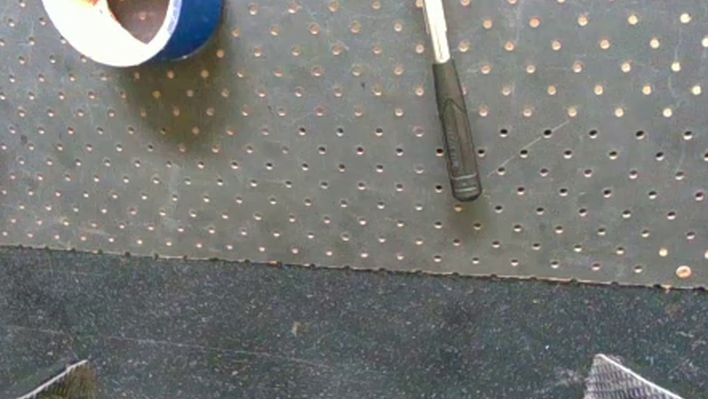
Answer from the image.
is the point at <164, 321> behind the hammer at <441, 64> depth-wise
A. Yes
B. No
A. Yes
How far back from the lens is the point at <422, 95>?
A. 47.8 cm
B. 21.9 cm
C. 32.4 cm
C. 32.4 cm
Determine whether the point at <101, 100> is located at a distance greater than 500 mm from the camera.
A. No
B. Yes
A. No
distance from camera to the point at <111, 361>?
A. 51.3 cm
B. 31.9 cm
B. 31.9 cm
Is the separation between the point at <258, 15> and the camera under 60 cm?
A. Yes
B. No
A. Yes
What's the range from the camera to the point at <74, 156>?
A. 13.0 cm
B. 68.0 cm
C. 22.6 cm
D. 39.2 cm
D. 39.2 cm
